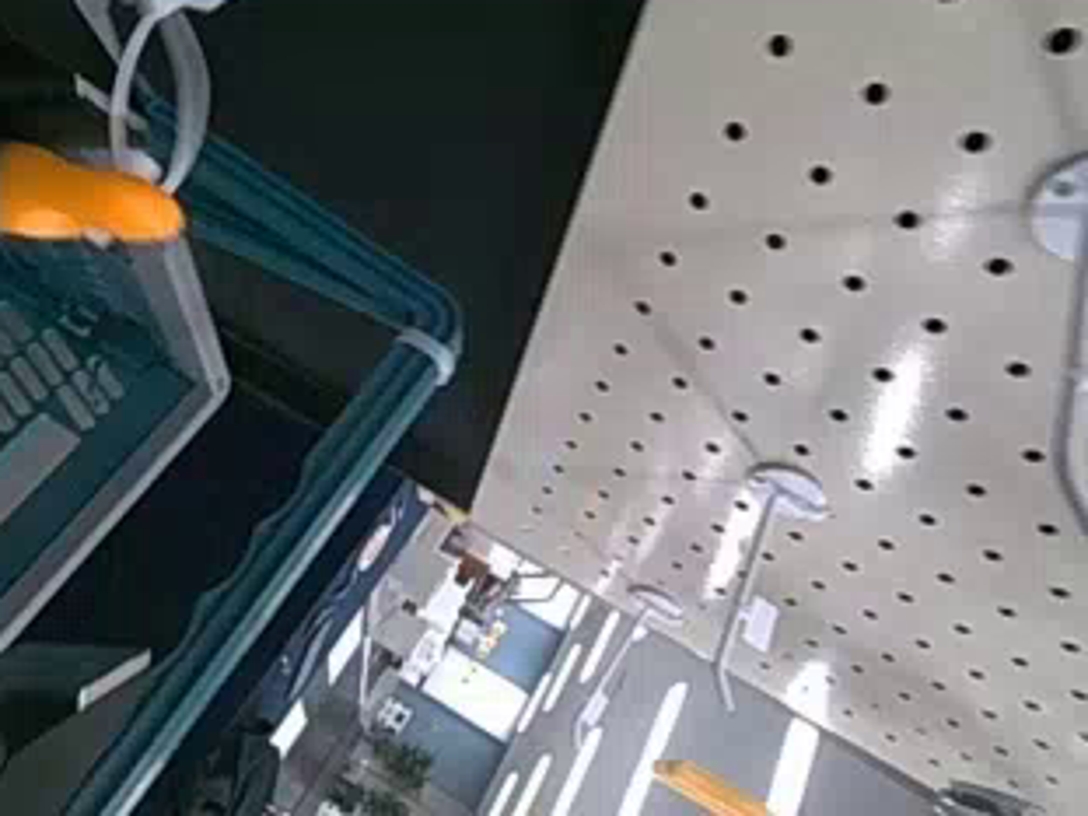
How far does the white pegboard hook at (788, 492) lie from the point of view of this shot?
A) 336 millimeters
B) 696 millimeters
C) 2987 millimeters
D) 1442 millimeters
A) 336 millimeters

